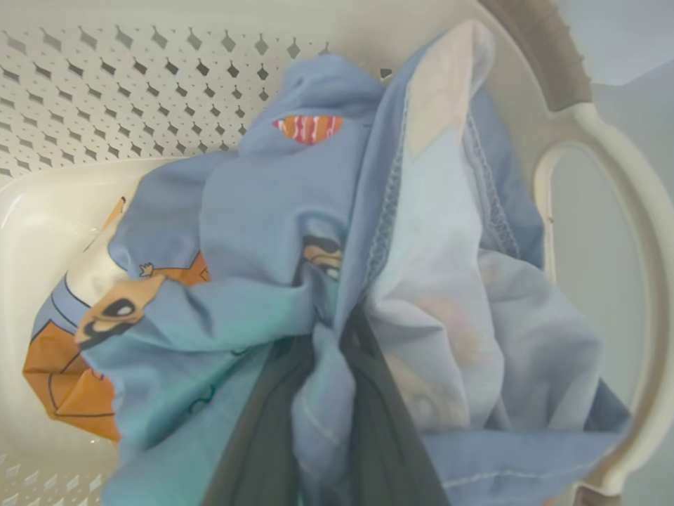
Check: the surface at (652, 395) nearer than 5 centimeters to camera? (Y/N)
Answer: N
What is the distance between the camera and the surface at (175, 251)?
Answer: I'd say 15 centimeters.
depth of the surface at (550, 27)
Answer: Maybe 9 centimeters.
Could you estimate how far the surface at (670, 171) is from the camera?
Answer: 27 centimeters or so.
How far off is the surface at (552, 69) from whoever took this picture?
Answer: 9 centimeters, roughly.
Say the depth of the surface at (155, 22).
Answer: The camera is 11 centimeters from the surface at (155, 22).
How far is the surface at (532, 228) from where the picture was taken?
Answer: The depth is 10 centimeters.
